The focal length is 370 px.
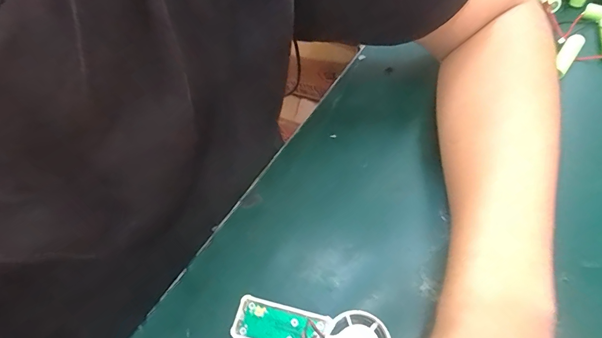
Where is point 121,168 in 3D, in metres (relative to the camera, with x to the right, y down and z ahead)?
(-0.113, -0.001, 0.249)

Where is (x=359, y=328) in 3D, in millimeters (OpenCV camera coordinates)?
(35, 93, 217)

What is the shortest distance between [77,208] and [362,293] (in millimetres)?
190

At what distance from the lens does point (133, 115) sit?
8.79 inches

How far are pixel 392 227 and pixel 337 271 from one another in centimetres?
5.0

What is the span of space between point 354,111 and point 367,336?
0.598ft

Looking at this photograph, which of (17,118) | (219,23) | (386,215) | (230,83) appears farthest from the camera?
(386,215)

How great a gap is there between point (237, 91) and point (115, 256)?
164mm

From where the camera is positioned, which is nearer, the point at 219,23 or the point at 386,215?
the point at 219,23

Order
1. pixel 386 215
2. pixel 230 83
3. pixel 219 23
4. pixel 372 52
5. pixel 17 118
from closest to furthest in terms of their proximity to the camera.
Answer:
pixel 17 118, pixel 219 23, pixel 230 83, pixel 386 215, pixel 372 52

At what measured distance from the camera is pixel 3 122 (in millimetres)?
178

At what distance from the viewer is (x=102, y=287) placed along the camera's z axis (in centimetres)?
30.9

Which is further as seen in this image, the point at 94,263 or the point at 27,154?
the point at 94,263

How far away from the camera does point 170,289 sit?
0.863 feet

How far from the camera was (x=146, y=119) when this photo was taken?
0.232 meters

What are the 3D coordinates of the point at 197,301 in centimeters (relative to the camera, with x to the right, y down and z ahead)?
(-6.7, 8.8, 25.5)

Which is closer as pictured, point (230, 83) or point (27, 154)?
point (27, 154)

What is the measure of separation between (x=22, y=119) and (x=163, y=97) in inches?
2.61

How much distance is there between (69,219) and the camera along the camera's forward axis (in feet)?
0.819

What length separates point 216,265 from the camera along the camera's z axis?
0.867 feet

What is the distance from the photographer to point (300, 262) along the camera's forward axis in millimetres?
261

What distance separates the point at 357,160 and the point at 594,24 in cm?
27.0

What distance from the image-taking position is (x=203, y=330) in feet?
0.806
